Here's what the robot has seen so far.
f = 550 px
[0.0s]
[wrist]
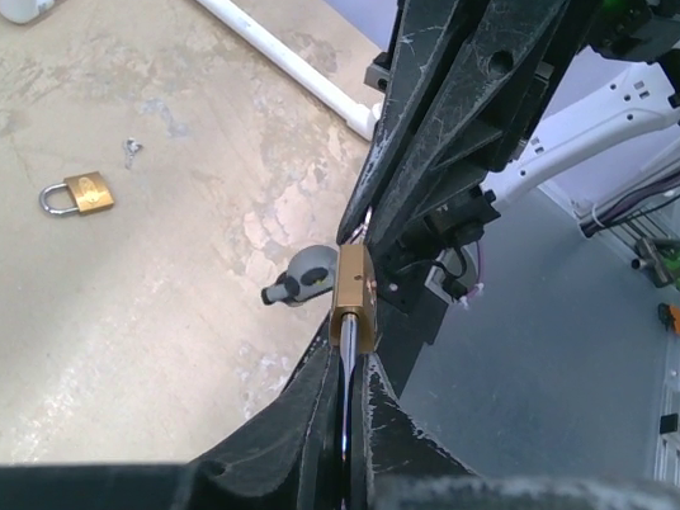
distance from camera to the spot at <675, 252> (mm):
914
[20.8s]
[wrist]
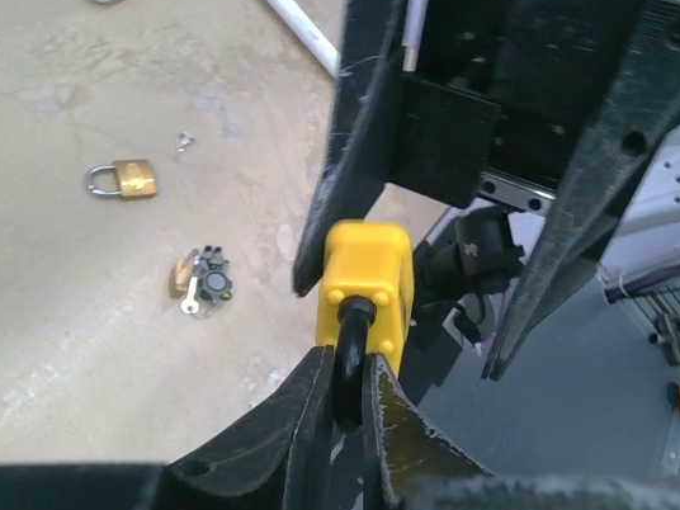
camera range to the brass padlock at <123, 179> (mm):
522
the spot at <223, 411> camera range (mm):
503
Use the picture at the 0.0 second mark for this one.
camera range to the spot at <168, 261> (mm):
542
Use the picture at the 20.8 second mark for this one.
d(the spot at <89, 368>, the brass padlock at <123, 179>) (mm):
175
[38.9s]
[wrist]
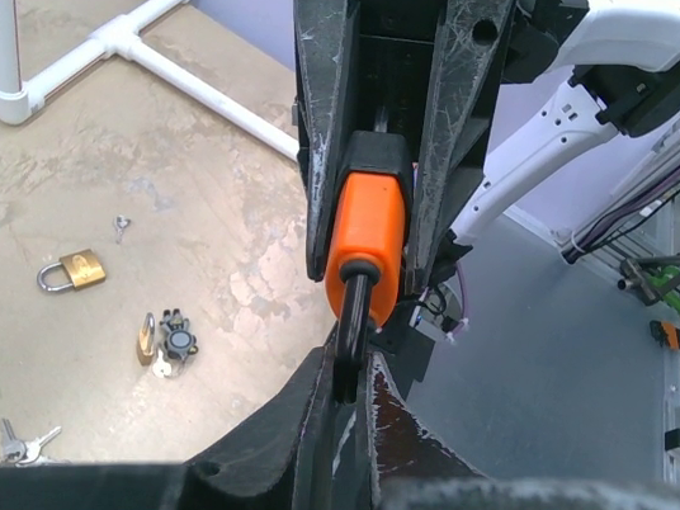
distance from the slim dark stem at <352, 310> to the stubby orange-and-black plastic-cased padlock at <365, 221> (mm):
23
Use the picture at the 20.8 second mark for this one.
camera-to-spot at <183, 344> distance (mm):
508
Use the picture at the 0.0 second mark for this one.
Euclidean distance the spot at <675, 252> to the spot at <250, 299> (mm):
767
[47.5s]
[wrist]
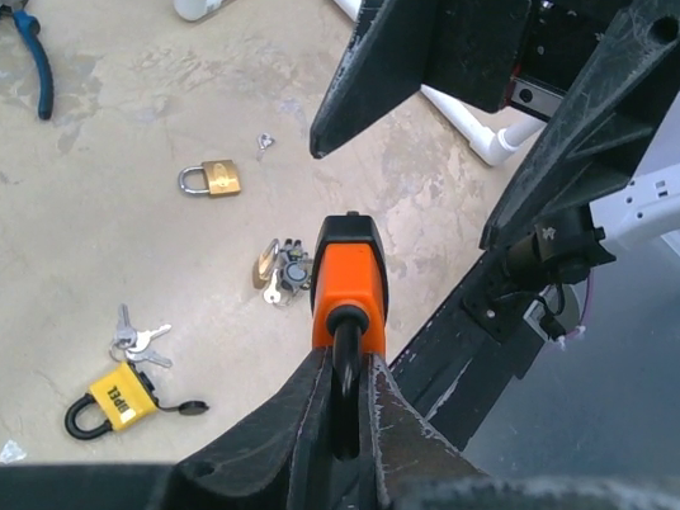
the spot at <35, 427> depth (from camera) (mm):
435
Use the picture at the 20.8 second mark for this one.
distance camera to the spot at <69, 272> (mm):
481
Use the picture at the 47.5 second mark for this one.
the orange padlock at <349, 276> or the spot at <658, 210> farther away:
spot at <658, 210>
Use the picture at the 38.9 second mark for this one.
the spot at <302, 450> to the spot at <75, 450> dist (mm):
484
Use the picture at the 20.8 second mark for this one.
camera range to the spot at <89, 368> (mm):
463
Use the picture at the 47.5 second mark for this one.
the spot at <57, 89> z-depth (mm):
545
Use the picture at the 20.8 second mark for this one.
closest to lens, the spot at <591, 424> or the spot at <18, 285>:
spot at <18, 285>
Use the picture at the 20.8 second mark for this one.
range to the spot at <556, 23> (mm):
170
